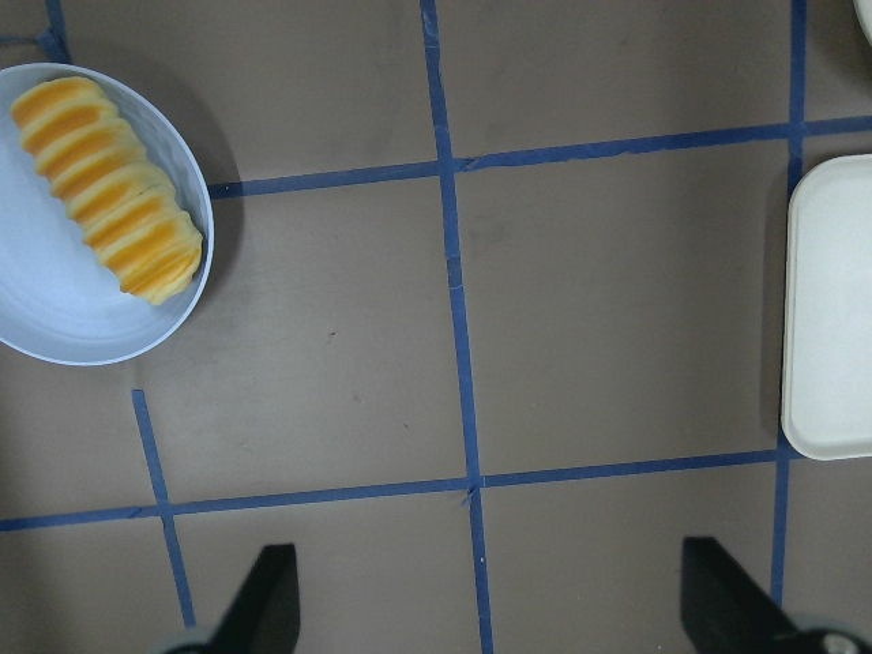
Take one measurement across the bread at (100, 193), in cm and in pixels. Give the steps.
Actual span ≈ 6.1 cm
Endpoints: (68, 215), (149, 160)
Span in pixels = √((149 - 68)² + (215 - 160)²) = 98 px
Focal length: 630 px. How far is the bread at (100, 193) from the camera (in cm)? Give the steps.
Depth = focal length × actual span / span in pixels = 630 × 6.1 / 98 = 39.2 cm
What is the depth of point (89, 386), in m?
0.47
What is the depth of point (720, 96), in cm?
41.8
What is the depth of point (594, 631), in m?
0.52
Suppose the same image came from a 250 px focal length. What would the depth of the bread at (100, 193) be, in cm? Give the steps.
Depth = focal length × actual span / span in pixels = 250 × 6.1 / 98 = 15.6 cm
